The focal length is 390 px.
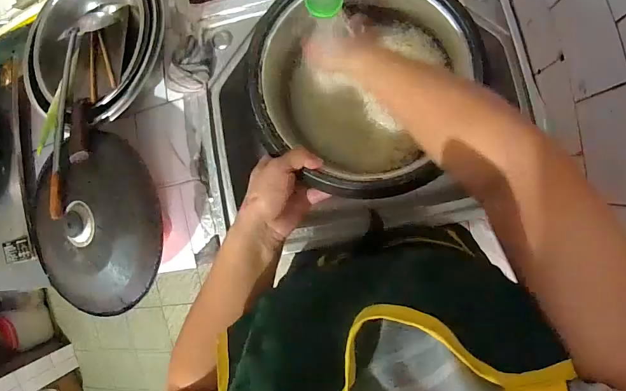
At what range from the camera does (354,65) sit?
37.1cm

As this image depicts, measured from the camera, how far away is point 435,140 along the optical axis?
30.1 cm

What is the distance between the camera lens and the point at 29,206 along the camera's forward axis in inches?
25.08

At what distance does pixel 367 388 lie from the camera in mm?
207

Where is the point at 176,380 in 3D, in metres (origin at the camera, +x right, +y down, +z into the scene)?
(-0.138, 0.188, 0.347)

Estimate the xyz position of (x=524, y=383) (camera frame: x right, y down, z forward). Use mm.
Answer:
(102, 94, 156)

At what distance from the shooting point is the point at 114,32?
0.637m

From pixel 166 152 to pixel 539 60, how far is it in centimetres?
70.0

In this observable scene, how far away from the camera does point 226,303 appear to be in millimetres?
370

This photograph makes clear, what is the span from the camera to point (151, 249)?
572 millimetres

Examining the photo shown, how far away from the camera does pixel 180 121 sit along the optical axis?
689 millimetres

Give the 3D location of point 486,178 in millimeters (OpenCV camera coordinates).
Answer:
(125, -11, 263)

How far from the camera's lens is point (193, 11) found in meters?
0.689
